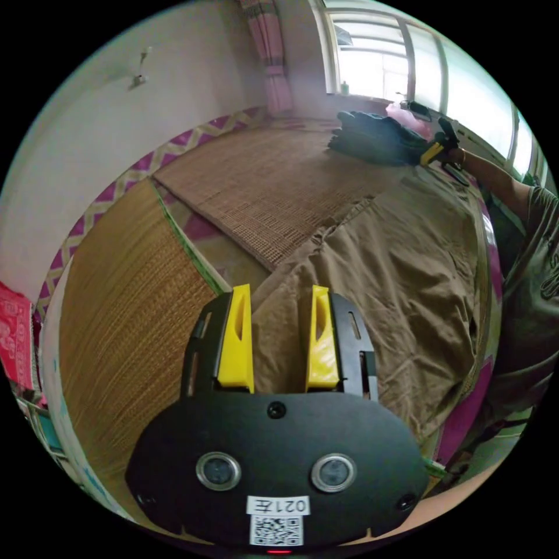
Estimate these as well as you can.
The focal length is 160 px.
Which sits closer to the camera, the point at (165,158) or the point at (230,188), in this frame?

point at (230,188)

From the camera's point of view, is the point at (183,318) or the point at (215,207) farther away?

point at (215,207)

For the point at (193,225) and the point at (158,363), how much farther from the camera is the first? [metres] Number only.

0.172

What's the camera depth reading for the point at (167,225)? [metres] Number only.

0.421

